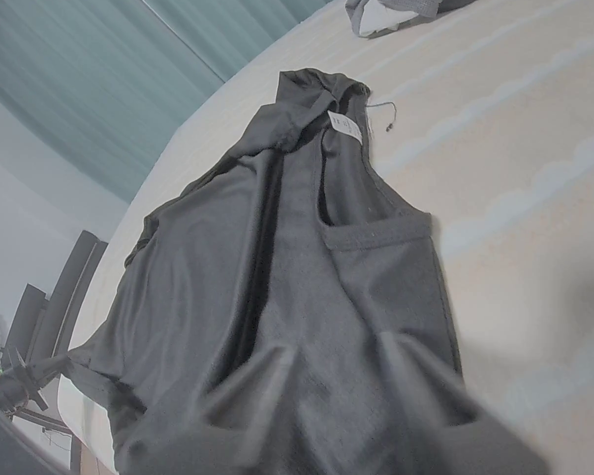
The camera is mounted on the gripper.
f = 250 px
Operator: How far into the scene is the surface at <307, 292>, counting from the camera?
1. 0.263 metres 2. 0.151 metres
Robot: 2
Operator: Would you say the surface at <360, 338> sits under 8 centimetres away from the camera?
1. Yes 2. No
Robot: 2
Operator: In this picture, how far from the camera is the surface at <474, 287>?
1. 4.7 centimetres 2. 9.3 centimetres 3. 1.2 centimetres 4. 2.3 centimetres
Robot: 2
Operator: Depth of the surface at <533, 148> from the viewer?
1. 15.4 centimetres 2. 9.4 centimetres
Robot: 2
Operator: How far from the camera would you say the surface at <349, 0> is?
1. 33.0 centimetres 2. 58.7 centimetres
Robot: 1
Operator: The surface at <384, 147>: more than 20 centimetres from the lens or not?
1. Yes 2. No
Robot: 2
